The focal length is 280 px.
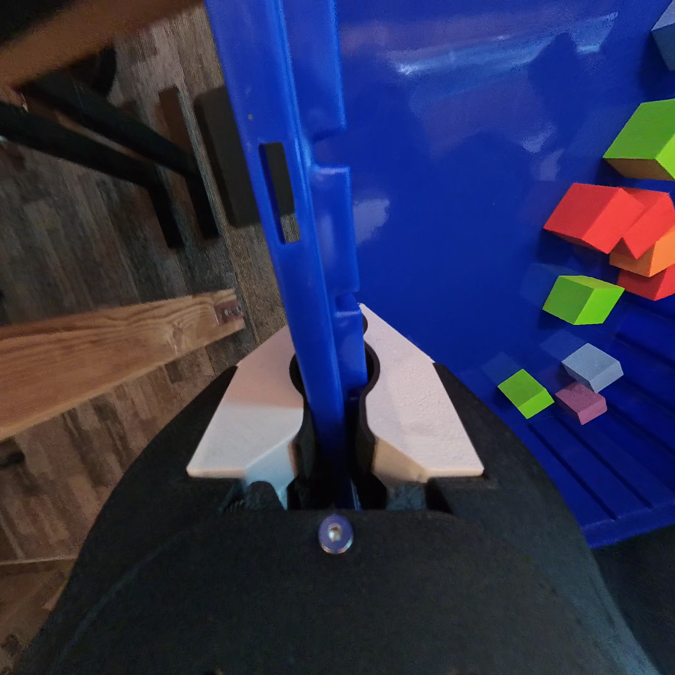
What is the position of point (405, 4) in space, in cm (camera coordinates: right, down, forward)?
(2.7, -13.1, 11.1)

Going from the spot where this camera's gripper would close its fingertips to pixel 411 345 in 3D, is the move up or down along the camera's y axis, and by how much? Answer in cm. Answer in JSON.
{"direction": "down", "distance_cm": 1.8}

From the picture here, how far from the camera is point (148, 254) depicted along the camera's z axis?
51.15 inches

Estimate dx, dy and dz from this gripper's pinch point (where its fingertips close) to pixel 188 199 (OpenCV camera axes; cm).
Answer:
(-64.0, -57.9, 106.6)

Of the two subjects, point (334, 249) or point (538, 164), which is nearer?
point (334, 249)

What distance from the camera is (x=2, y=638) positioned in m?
1.569

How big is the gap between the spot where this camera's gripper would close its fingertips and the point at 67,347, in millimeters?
693

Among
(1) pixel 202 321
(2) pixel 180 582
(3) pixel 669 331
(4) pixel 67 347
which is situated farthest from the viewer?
(1) pixel 202 321

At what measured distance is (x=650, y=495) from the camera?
0.704 ft

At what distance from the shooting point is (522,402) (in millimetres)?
222

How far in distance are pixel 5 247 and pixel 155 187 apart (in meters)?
0.891

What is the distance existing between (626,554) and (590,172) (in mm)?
347

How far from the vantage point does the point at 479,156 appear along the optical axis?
0.470 feet

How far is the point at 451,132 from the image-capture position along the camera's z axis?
0.136 m

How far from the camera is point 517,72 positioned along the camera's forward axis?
128mm

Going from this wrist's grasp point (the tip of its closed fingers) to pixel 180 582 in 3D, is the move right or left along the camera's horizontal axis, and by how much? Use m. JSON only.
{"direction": "left", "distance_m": 0.024}

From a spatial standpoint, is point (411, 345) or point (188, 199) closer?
point (411, 345)

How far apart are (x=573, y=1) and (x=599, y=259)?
135 mm

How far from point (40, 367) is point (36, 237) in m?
1.310

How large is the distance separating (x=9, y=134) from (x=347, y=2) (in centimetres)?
108.1

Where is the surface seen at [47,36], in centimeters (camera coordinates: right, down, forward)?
(-17.0, -17.7, 16.6)

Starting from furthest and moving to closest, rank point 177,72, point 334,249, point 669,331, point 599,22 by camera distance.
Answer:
point 177,72, point 669,331, point 599,22, point 334,249

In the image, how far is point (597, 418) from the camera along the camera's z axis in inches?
10.35

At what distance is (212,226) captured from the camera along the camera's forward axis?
1214 mm

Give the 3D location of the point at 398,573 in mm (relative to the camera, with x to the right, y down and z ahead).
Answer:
(10, 37, 45)

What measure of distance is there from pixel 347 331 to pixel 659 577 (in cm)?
39.4

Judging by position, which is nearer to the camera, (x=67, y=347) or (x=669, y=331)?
(x=669, y=331)
